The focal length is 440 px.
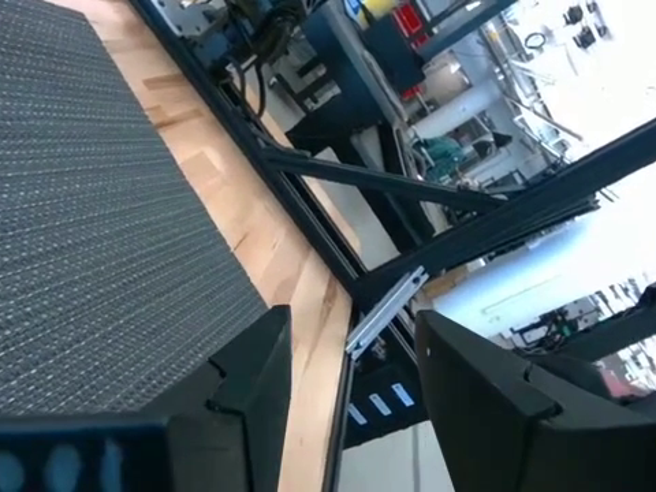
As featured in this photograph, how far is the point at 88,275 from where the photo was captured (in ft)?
0.880

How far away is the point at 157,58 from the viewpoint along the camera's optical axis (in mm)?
481

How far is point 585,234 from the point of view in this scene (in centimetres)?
305.2

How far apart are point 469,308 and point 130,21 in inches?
131.80

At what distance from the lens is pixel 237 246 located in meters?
0.432

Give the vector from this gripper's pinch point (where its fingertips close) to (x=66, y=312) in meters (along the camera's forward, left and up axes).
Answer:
(0.134, 0.155, -0.017)

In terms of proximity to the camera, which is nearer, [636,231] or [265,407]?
[265,407]

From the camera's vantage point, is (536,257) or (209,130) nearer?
(209,130)

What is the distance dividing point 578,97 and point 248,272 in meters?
3.833

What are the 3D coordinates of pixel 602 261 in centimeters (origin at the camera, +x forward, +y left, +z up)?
(303.3, -186.8, -10.8)

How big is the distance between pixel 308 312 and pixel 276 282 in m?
0.054

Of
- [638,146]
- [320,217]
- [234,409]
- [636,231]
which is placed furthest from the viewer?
[636,231]

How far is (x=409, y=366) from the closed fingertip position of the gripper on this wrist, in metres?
0.560

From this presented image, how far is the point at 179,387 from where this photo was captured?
0.215 feet

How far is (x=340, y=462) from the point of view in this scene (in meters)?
0.397

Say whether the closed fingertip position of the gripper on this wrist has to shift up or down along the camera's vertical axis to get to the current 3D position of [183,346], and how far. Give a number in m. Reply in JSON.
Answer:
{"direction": "down", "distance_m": 0.050}

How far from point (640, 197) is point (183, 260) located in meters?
3.325

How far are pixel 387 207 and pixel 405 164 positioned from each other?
0.345ft

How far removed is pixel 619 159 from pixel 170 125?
48.1 cm

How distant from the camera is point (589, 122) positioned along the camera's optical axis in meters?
3.479

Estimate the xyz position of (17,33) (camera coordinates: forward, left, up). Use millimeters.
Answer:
(317, 228, 155)

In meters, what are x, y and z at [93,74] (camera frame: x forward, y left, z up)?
(0.370, 0.199, 0.145)

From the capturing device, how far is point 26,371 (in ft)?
0.690

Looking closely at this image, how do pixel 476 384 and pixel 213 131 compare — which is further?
pixel 213 131

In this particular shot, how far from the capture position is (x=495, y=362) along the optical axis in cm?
7.7

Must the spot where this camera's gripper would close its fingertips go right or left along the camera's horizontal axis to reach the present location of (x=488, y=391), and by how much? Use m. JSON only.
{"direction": "right", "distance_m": 0.018}

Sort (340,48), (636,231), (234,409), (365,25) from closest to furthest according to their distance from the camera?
(234,409) → (340,48) → (365,25) → (636,231)
